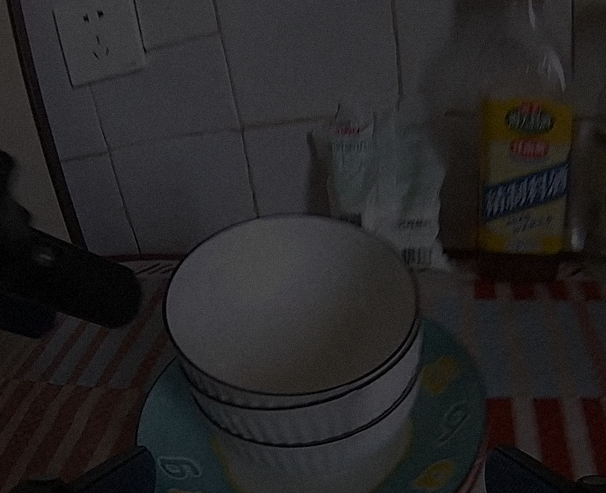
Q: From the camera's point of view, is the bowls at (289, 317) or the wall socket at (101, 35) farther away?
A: The wall socket
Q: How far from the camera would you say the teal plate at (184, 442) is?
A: 28.4 centimetres
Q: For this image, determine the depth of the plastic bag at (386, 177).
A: 44.4 centimetres
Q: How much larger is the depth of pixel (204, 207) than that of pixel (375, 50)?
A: 11.3 centimetres
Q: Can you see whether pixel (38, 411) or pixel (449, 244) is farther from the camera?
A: Pixel (449, 244)
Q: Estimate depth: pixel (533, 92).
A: 35.7 centimetres
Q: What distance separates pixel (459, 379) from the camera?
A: 28.3 centimetres
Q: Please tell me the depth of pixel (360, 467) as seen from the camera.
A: 24.2 centimetres
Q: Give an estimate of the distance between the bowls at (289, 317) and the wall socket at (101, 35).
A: 36.2 centimetres
